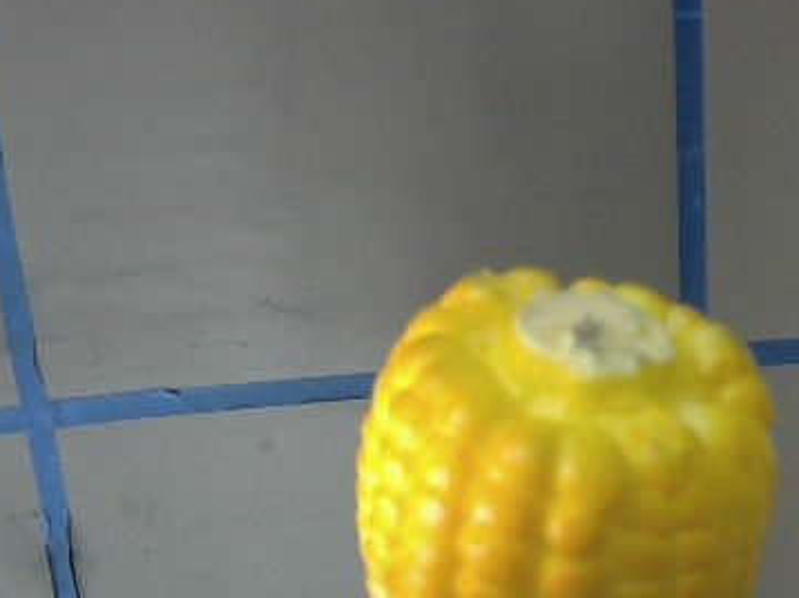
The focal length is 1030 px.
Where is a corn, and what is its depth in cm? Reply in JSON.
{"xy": [570, 471], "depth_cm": 10.6}
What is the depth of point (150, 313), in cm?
36.1
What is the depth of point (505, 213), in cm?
35.4
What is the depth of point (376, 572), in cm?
12.3
